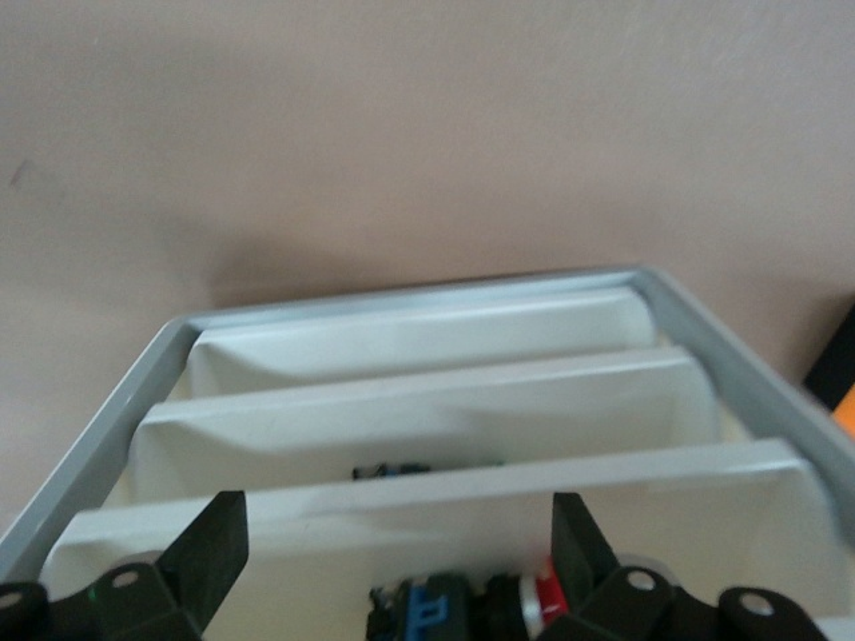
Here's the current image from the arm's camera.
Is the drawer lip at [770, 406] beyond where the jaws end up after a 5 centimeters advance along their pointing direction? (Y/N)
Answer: N.
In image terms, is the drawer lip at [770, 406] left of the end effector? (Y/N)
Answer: N.
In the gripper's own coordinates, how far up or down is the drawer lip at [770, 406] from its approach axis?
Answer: 3.0 centimeters up.
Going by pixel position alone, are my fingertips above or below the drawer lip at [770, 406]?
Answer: Below.
